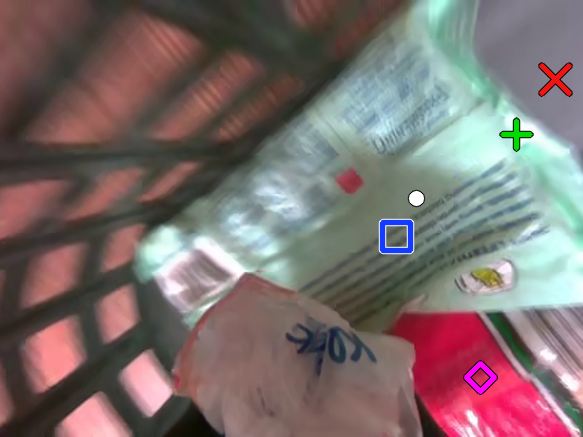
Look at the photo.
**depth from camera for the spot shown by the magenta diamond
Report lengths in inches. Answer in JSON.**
{"result_in": 4.0}

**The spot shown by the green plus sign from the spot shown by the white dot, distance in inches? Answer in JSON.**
{"result_in": 1.0}

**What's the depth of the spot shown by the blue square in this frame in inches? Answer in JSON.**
{"result_in": 4.0}

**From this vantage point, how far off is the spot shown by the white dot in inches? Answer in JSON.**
{"result_in": 3.9}

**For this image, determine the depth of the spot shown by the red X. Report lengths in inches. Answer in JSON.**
{"result_in": 3.9}

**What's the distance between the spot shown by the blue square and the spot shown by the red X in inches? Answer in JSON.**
{"result_in": 2.3}

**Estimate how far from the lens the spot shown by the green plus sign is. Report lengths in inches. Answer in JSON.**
{"result_in": 3.4}

